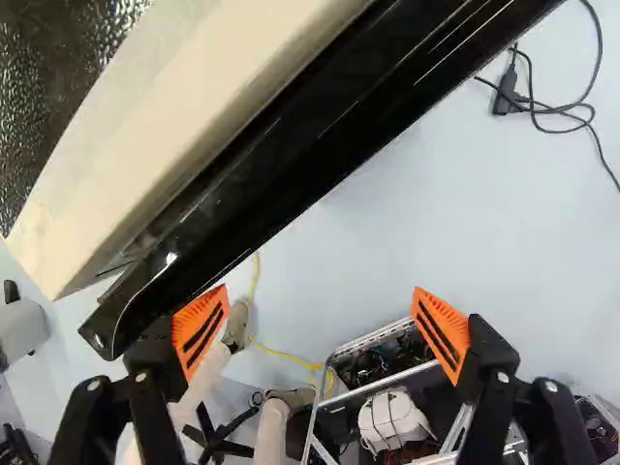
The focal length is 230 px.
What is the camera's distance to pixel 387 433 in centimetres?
59.4

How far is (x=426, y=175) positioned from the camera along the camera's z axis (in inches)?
32.31

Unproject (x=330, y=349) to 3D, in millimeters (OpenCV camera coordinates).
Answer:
(55, 497, 1081)

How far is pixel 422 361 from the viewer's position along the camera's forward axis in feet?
2.733

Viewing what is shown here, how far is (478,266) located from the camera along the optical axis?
87.8 cm

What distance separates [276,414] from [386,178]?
110.1 cm

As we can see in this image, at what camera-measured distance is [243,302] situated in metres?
1.043

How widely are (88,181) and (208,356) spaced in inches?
39.40

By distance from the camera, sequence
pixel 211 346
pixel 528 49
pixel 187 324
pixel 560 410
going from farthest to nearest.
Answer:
pixel 211 346, pixel 528 49, pixel 187 324, pixel 560 410

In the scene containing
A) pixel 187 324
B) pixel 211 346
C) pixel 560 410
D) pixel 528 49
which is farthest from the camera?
pixel 211 346

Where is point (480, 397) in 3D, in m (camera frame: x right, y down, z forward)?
(0.068, 0.065, 0.096)

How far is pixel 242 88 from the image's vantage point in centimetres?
9.8

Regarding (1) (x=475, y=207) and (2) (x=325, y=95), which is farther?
(1) (x=475, y=207)

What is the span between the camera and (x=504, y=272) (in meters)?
0.870

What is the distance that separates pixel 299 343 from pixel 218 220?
109.2cm

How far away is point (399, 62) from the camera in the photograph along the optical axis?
0.100m

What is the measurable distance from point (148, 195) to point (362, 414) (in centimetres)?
76.5

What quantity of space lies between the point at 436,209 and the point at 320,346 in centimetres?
78.2

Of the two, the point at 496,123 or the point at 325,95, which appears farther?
the point at 496,123

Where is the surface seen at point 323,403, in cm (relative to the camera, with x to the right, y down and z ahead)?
(1.4, 54.2, 77.8)

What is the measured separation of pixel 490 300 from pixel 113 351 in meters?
1.120

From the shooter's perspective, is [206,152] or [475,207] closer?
[206,152]

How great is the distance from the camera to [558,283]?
850 millimetres
